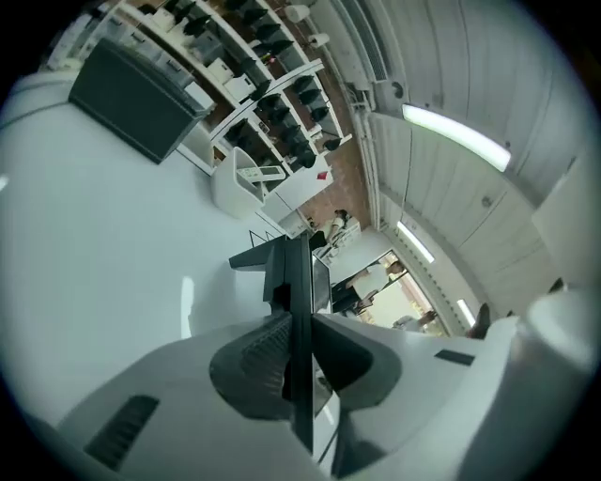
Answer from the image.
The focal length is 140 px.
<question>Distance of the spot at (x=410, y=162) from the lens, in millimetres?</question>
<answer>Approximately 2012 mm.</answer>
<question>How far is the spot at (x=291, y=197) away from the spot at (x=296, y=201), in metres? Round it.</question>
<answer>Just about 0.13 m.</answer>
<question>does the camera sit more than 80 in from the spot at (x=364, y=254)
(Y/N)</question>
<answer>Y</answer>
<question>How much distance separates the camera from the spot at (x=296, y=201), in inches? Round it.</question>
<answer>About 93 in.</answer>
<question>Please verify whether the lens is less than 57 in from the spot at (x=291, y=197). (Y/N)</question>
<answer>N</answer>
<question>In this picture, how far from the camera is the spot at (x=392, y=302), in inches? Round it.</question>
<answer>It's about 160 in away.</answer>
